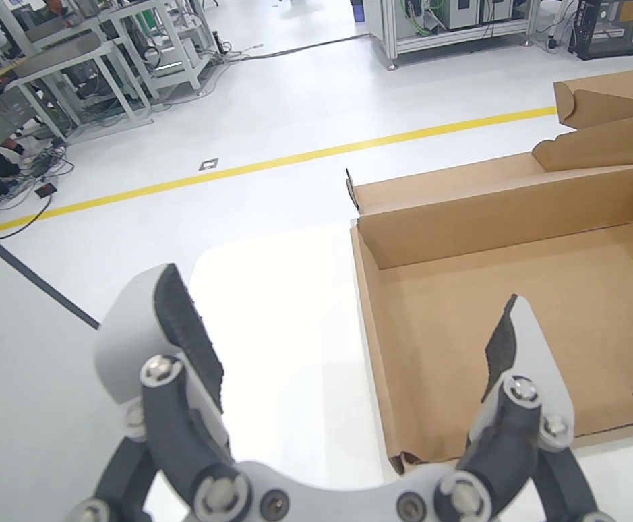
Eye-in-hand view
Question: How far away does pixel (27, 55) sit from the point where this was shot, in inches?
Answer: I'd say 106.0in.

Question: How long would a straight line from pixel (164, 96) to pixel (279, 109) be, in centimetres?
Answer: 132.9cm or so.

